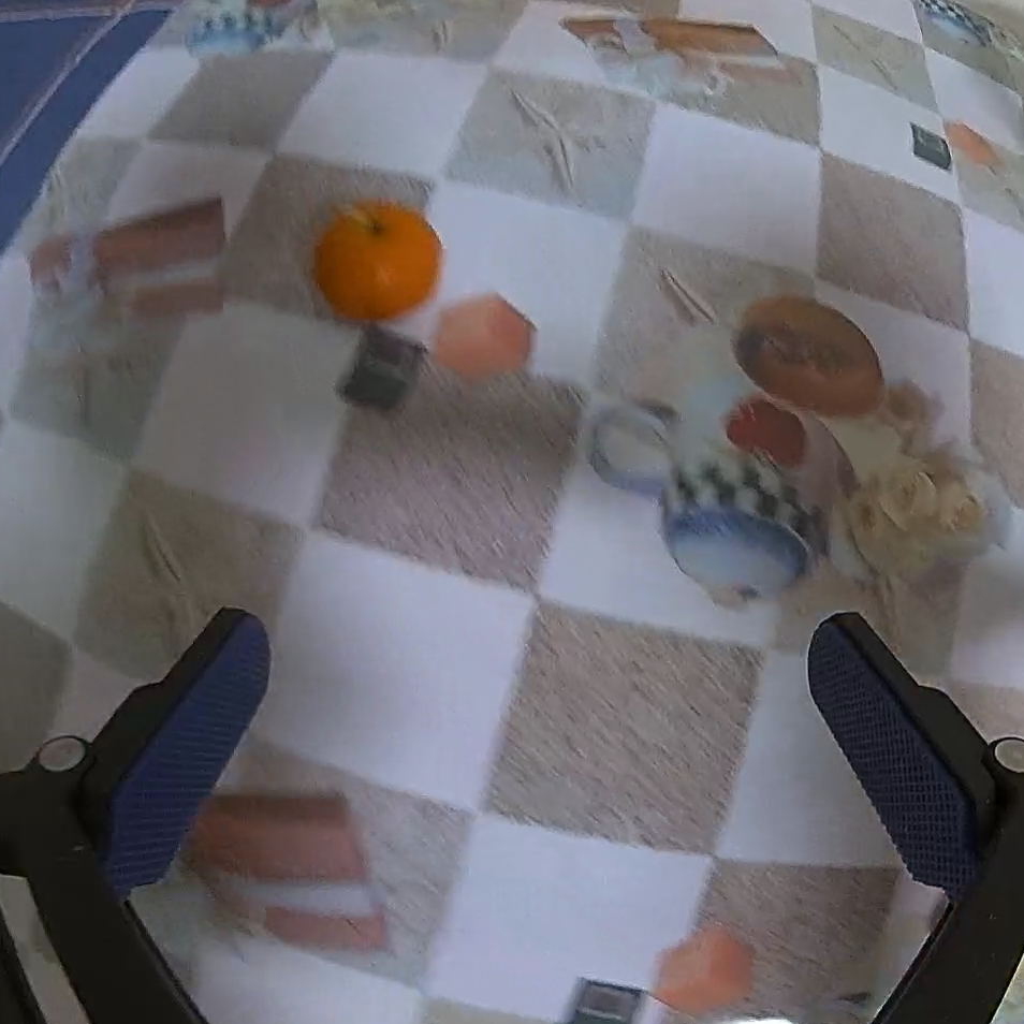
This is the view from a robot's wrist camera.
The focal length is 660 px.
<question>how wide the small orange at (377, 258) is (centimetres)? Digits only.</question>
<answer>3.7</answer>
